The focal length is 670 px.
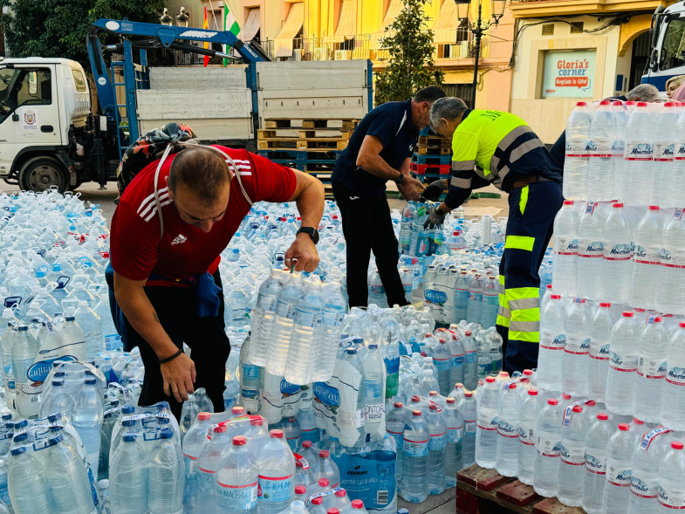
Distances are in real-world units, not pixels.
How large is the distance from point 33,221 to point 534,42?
18429 mm

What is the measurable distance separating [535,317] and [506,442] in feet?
4.52

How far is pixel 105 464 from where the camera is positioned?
3.29 m

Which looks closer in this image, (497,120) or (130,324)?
(130,324)

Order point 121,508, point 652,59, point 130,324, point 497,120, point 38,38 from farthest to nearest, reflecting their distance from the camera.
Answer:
point 38,38, point 652,59, point 497,120, point 130,324, point 121,508

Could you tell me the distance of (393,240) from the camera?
6.37m

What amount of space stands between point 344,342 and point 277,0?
29.3 metres

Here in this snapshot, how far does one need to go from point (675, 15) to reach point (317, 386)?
12.8 m

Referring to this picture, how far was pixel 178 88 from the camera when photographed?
48.2ft

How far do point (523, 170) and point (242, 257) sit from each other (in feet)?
10.8

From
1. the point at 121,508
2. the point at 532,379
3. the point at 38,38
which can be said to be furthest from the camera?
the point at 38,38

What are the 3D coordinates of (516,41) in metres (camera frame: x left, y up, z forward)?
(-5.93, 7.36, 22.90)

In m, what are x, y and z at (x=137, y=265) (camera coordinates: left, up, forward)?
(0.88, -0.04, 2.87)

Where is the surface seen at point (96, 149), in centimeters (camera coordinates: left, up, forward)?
(532, 232, 1452)

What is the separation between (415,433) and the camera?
363 centimetres

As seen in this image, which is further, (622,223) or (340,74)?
(340,74)

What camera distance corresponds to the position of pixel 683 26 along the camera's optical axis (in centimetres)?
1310

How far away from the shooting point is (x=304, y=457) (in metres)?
3.19

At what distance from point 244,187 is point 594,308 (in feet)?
6.21

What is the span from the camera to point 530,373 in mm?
3859

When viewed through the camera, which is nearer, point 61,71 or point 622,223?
point 622,223

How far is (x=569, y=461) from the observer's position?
3344mm

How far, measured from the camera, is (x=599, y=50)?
20941 millimetres
